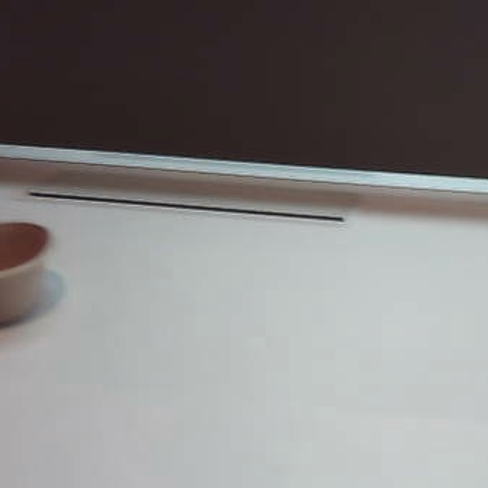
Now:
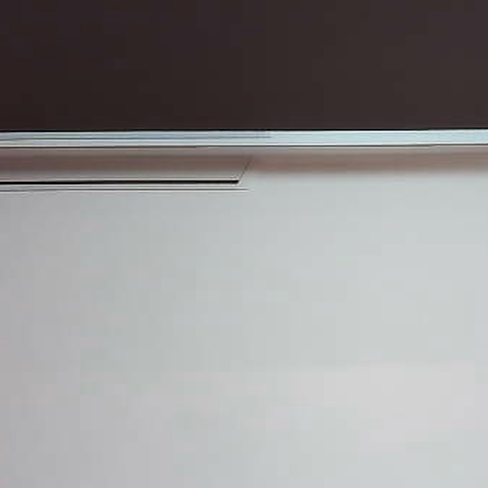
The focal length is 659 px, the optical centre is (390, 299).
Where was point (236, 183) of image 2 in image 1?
[340, 220]
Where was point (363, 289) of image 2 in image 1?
[455, 342]
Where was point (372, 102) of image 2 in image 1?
[476, 151]
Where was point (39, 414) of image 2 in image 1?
[147, 433]
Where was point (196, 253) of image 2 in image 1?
[297, 287]
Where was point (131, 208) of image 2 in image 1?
[239, 236]
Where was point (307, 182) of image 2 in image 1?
[405, 224]
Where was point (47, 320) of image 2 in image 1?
[158, 340]
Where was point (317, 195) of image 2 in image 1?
[414, 239]
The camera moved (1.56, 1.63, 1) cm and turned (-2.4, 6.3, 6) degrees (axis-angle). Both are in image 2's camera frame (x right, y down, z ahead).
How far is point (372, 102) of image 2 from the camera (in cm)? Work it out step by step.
Match in image 1: (476, 151)
Lens distortion: small
With the camera's turn undone = (476, 151) rotated by (2.4, -6.3, -6) degrees = (386, 118)
Parallax in y = 118 - 102 = 16 px
Pixels from centre = 118 - 299 = -181 px
Depth = (focal length * move down - pixels from centre * move ahead) / parallax = (659 * 1.63 - (-181) * 1) / 16 = (1074.17 - (-181)) / 16 = 1255.17 / 16 = 78.4 cm
